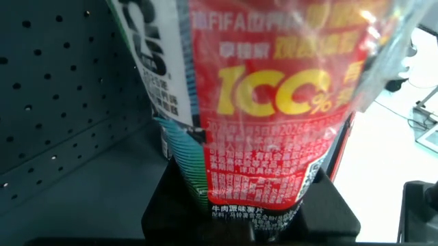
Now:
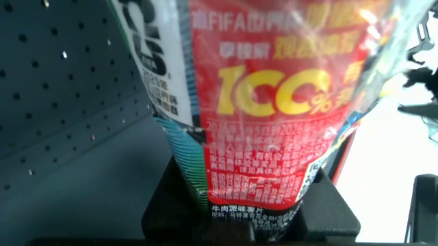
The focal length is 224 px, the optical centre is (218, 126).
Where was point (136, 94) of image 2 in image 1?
[139, 103]
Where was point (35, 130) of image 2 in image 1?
[43, 140]
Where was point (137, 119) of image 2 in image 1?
[139, 127]
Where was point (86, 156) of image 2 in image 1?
[90, 164]
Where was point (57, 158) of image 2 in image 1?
[63, 166]
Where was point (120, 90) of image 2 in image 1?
[125, 99]
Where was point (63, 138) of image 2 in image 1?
[69, 146]
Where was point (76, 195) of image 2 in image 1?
[81, 202]
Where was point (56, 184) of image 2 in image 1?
[61, 192]
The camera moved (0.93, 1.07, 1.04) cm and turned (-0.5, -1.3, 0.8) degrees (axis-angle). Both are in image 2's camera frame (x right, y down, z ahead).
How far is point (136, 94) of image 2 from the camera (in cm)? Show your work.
Match in image 1: (139, 103)
Lens distortion: small
Corrected for the turn = (139, 103) rotated by (0.5, 1.3, -0.8) degrees = (144, 102)
Shift in x = 144 − 136 = 8 px, too small to triangulate
Estimated depth ≈ 32.5 cm
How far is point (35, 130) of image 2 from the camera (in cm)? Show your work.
Match in image 1: (43, 140)
Lens distortion: small
Corrected for the turn = (43, 140) rotated by (0.5, 1.3, -0.8) degrees = (51, 140)
Shift in x = 51 − 35 = 16 px
Pixels from centre = 51 − 218 = -167 px
Depth = (focal length × move right − pixels from centre × move ahead) / shift = (224 × 0.93 − (-167) × 1.04) / 16 = (208.32 − (-173.68)) / 16 = 382 / 16 = 23.9 cm
